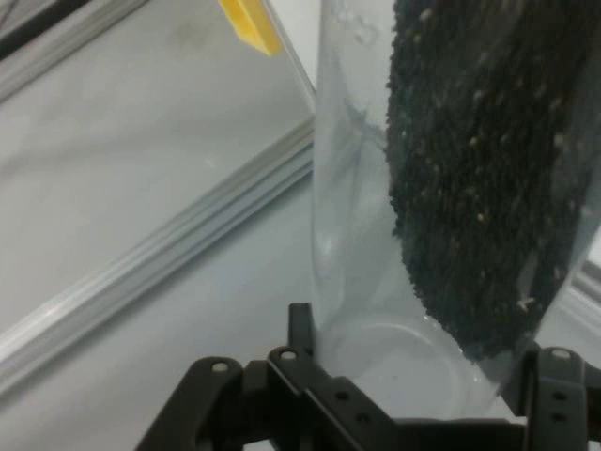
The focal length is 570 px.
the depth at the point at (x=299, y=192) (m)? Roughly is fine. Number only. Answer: 0.94
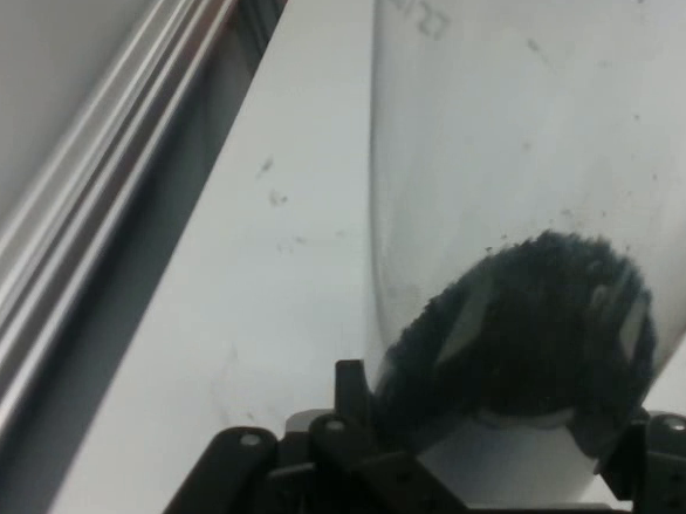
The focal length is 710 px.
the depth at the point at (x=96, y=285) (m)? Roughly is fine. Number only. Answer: 0.61
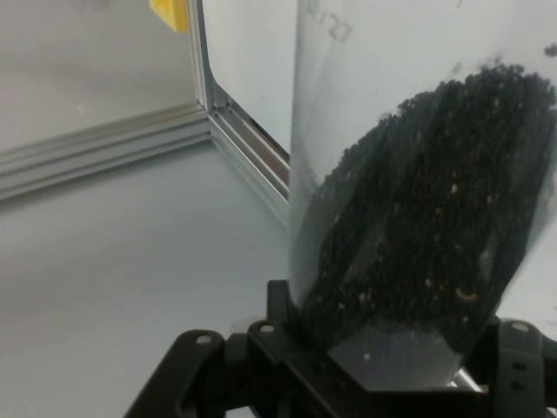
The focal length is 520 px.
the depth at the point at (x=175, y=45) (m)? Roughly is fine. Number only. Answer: 1.15
